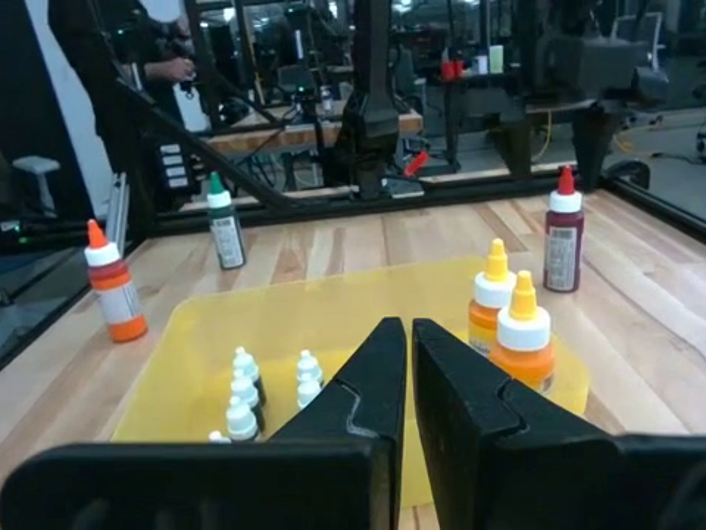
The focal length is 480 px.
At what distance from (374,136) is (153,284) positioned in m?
0.357

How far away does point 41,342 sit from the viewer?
0.496 meters

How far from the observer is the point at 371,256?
600 millimetres

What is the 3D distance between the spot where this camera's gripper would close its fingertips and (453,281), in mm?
303

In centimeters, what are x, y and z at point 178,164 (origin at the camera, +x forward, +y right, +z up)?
(86.8, -31.1, 18.1)

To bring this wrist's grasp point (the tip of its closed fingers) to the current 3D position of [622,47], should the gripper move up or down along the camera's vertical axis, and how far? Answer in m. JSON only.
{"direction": "up", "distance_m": 0.185}

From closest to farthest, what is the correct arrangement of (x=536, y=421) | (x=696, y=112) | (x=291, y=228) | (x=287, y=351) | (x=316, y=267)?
(x=536, y=421)
(x=287, y=351)
(x=316, y=267)
(x=291, y=228)
(x=696, y=112)

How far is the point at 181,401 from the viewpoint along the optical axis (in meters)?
0.348

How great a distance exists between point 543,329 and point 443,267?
16.4cm

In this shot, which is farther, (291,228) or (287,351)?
(291,228)

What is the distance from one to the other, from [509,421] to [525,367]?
19.5 centimetres

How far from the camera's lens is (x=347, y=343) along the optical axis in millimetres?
419

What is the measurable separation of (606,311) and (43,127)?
3.460 meters

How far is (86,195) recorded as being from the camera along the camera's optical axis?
3.178 m

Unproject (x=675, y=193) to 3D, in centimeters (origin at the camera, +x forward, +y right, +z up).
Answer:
(317.0, 221.0, 48.8)

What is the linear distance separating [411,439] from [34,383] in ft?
1.112

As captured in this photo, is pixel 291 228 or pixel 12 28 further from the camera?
pixel 12 28

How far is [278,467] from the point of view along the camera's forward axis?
0.112 ft

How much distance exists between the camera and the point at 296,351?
1.364 feet

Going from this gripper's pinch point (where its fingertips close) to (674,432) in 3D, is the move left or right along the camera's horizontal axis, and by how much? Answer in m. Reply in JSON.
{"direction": "right", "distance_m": 0.185}

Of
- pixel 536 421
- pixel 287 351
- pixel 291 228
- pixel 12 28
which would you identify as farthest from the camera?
pixel 12 28

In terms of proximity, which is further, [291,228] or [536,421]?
[291,228]

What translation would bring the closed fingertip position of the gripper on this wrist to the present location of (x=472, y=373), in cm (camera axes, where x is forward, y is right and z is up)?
(-3.2, 0.5, 0.1)

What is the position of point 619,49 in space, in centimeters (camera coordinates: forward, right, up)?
(35.7, 20.5, 16.5)

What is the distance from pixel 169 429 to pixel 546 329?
0.809 feet

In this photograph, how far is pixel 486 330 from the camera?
292 mm

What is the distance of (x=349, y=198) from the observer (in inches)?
31.45
